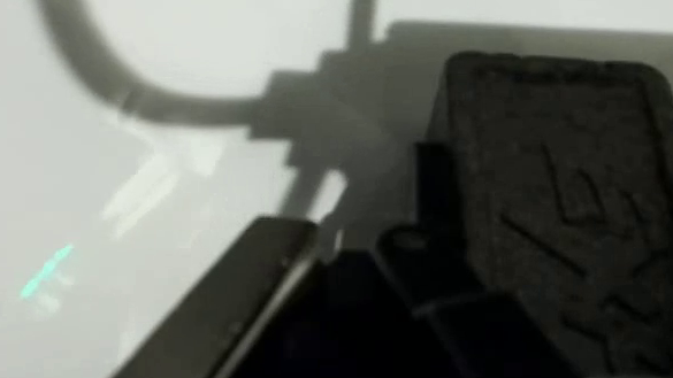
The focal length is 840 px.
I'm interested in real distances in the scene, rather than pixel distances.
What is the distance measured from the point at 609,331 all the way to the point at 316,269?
0.05 metres

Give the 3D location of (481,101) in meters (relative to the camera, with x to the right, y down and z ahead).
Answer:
(0.028, -0.017, 0.163)

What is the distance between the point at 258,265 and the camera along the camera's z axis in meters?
0.12

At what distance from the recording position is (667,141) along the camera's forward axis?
0.511ft

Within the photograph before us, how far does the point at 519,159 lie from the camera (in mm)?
155

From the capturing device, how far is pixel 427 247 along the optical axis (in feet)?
0.40

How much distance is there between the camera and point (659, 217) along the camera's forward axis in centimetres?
14.8

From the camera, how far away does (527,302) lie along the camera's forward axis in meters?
0.14

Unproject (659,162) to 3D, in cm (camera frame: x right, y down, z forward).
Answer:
(6.1, -0.5, 15.5)

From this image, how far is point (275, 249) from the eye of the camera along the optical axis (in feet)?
0.40

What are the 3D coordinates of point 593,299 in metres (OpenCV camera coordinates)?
(0.042, 0.018, 0.138)

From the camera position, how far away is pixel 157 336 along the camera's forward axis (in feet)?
0.35

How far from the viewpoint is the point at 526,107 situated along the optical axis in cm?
16.3
